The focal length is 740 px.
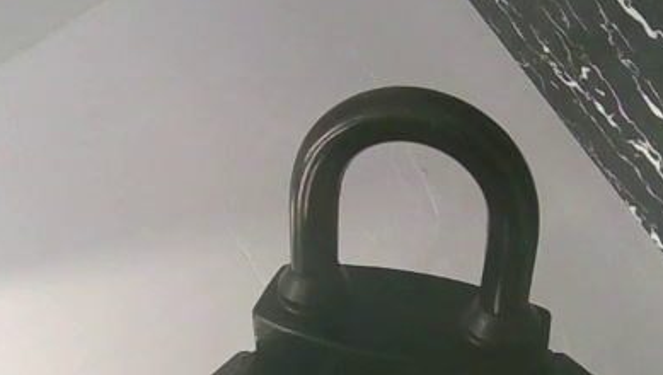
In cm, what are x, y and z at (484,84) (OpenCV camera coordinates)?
(16.2, -10.7, 77.7)

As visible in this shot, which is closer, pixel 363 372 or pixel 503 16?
pixel 363 372

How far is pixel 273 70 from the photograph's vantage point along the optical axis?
30.91 inches

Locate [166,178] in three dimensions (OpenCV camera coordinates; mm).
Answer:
(-161, -7, 762)

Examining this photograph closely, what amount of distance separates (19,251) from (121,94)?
0.18m

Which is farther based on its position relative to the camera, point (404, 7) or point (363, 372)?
point (404, 7)

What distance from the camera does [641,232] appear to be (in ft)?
2.28

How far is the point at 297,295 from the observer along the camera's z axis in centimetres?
14.0

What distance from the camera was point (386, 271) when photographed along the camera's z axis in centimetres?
14.5

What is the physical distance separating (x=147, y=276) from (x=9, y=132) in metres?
0.20

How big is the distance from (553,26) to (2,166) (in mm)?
538

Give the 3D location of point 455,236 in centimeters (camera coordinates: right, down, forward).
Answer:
(12.8, 5.0, 74.6)

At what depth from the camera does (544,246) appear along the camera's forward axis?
2.429 ft

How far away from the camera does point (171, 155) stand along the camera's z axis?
76.7cm

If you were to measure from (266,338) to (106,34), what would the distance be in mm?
713

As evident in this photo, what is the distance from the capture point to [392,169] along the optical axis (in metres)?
0.76

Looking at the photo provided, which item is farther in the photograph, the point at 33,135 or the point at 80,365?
the point at 33,135

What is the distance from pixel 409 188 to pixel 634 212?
223 mm

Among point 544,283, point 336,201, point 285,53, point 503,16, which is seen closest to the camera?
point 336,201

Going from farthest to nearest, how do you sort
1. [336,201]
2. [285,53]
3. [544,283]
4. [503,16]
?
[285,53], [544,283], [503,16], [336,201]

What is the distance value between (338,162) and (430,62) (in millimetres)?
680

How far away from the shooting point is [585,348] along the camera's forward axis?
2.361ft

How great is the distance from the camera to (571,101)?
660mm
